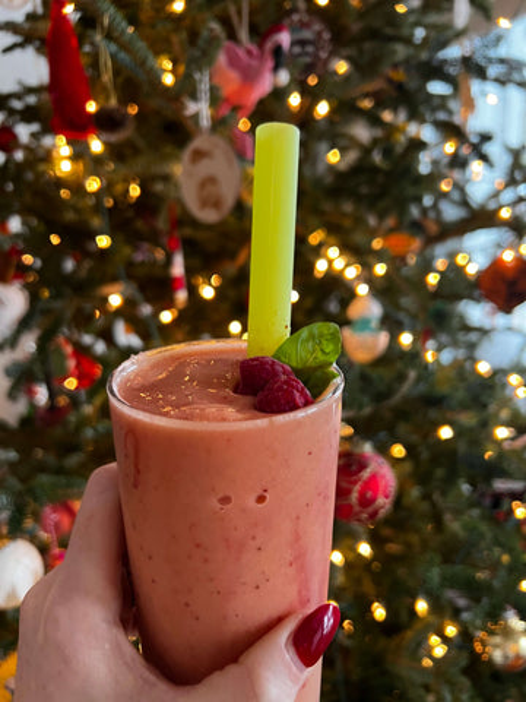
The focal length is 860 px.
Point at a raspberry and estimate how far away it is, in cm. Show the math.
Position in the image: (259, 373)
Endpoints: (234, 389), (284, 363)
Apparent size = √((284 − 234)² + (389 − 363)²) = 56 px
True size ≈ 2.1 cm
Depth = focal length × true size ÷ apparent size = 860 × 2.1 ÷ 56 = 32.2 cm
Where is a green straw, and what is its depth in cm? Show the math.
Position in the image: (273, 237)
Endpoints: (265, 354), (279, 123)
Apparent size = √((279 − 265)² + (354 − 123)²) = 231 px
True size ≈ 8.7 cm
Depth = focal length × true size ÷ apparent size = 860 × 8.7 ÷ 231 = 32.4 cm
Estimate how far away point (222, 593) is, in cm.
31.3
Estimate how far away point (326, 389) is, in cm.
32.2
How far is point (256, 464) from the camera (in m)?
0.30
